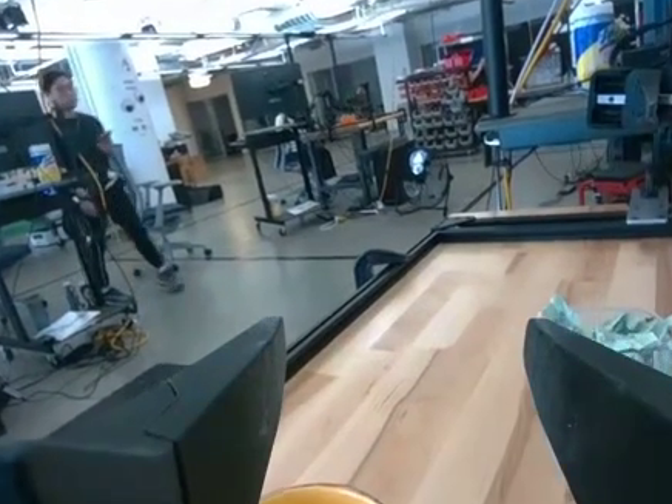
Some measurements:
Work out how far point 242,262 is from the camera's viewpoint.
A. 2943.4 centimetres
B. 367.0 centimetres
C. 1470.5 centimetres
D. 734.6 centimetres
B. 367.0 centimetres
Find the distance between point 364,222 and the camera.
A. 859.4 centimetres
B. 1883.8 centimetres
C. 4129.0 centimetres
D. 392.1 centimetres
D. 392.1 centimetres
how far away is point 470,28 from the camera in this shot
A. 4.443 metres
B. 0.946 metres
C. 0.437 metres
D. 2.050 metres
A. 4.443 metres
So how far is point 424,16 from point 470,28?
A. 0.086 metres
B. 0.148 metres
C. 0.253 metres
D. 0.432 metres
D. 0.432 metres
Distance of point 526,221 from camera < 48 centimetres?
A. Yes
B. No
B. No
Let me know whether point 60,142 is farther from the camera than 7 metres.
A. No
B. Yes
A. No
